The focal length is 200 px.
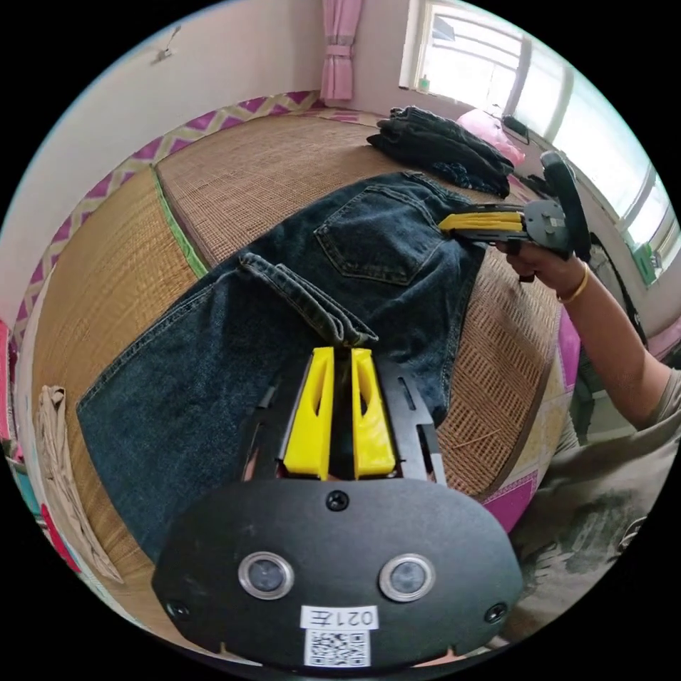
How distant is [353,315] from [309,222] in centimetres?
19.0

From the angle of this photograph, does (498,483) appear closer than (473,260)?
Yes

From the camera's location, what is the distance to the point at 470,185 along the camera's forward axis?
0.468 meters

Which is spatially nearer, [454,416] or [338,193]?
[454,416]

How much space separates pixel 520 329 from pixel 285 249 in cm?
42.3

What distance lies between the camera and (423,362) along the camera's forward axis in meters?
0.228

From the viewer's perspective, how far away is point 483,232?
257 millimetres

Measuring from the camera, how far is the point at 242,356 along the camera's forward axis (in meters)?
0.217

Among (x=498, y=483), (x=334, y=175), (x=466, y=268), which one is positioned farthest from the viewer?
(x=334, y=175)

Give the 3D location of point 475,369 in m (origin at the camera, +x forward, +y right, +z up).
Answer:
(0.245, 0.190, -0.039)

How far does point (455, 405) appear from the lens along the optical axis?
0.738ft

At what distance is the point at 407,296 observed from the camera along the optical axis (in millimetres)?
250

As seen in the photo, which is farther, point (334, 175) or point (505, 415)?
point (334, 175)

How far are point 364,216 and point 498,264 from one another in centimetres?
30.4

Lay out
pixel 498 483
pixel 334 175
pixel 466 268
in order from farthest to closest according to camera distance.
1. pixel 334 175
2. pixel 466 268
3. pixel 498 483

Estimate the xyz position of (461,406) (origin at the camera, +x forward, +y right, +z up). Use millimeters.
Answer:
(224, 157, -85)

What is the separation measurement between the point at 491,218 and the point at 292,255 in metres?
0.341

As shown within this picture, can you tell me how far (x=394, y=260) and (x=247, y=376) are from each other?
0.244 meters

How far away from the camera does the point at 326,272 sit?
0.900ft

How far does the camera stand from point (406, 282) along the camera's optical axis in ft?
0.862

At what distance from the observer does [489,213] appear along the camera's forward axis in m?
0.254

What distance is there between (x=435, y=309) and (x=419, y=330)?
42 mm

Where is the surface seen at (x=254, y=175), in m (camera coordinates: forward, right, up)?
(0.462, -0.263, 0.505)
